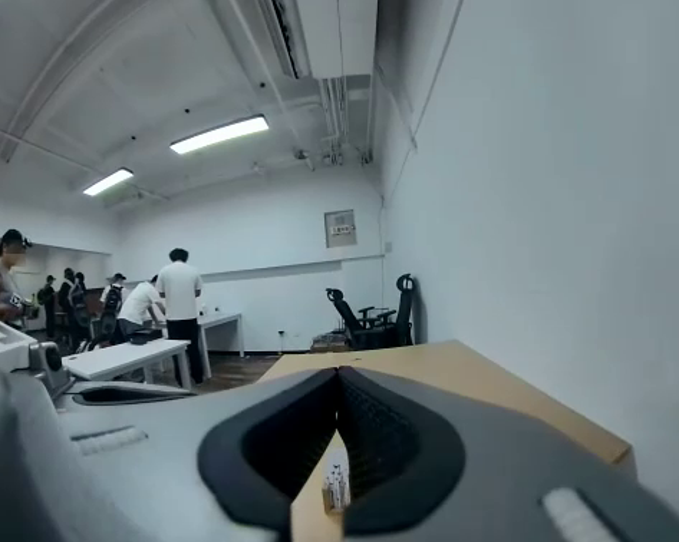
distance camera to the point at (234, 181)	3.3 m.
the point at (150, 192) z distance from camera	2.9 m.
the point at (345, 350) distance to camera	2.8 m.
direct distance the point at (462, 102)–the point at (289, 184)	2.9 m.
